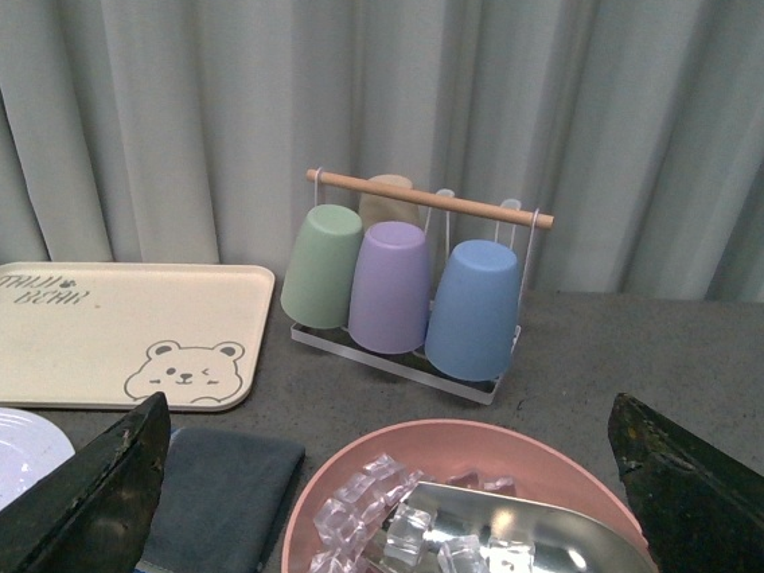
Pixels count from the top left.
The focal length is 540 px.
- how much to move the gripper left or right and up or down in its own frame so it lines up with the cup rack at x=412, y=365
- right: 0.070 m; down: 0.269 m
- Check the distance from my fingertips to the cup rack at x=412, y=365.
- approx. 0.450 m
